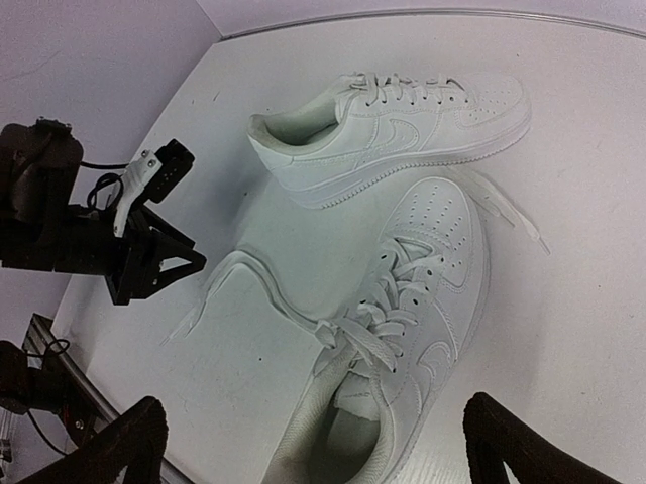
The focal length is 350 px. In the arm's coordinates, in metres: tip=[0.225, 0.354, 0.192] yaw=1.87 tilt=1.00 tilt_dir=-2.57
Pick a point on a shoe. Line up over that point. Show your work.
Shoe: pixel (373, 126)
Going straight down, the gripper lands at: (387, 411)
Error right in the picture ≈ 0.008 m (measured in the arm's xy plane; from this camera angle, the point appears left of the landing spot)
Error up in the picture ≈ 0.216 m
Picture right, in the arm's axes = (cos(yaw), sin(yaw)) = (cos(1.87), sin(1.87)) = (-0.295, 0.956)
Picture up, in the arm's axes = (-sin(yaw), cos(yaw)) = (-0.956, -0.295)
Move = error right × picture right + error up × picture up = 0.008 × (-0.295, 0.956) + 0.216 × (-0.956, -0.295) = (-0.209, -0.056) m
Goal = tip + move = (0.225, 0.354) + (-0.209, -0.056) = (0.016, 0.298) m
Length of the move = √((-0.209)² + (-0.056)²) = 0.216 m
Lined up to begin with (within 0.02 m)? 0.216 ≥ 0.02, so no
